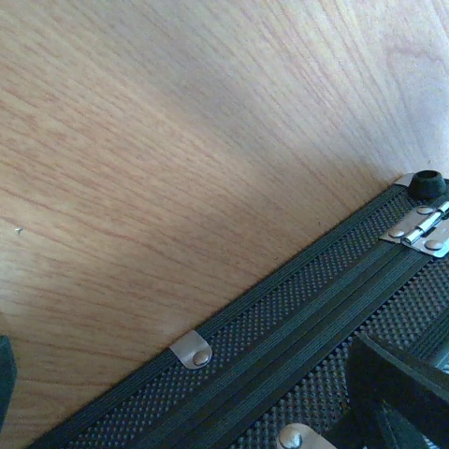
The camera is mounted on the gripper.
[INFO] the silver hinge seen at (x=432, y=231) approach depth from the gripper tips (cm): 6.2
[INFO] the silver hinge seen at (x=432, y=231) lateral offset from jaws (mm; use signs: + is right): 103
